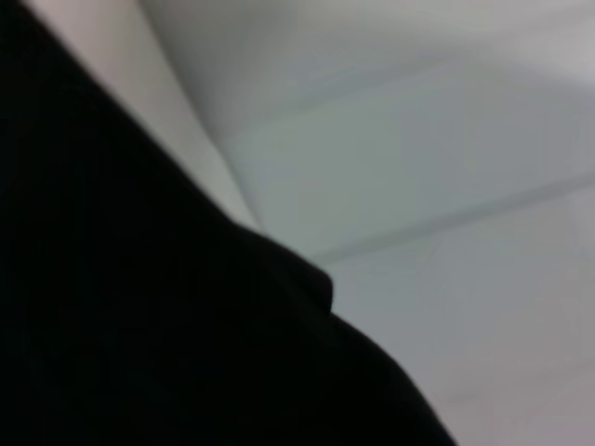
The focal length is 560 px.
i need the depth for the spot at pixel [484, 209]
~38.8 inches

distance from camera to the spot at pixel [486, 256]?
~39.9 inches

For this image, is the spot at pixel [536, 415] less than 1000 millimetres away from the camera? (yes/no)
yes

